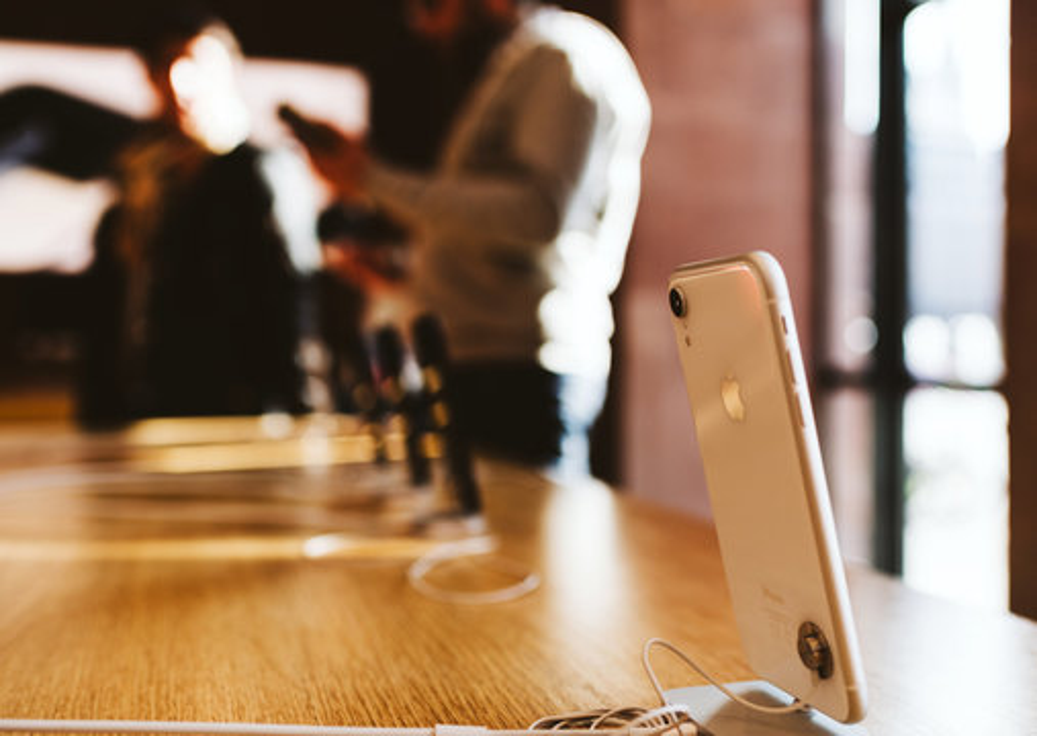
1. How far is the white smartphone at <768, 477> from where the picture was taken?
Around 44.5 cm.
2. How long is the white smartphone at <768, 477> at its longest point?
Best guess, 14.7 cm.
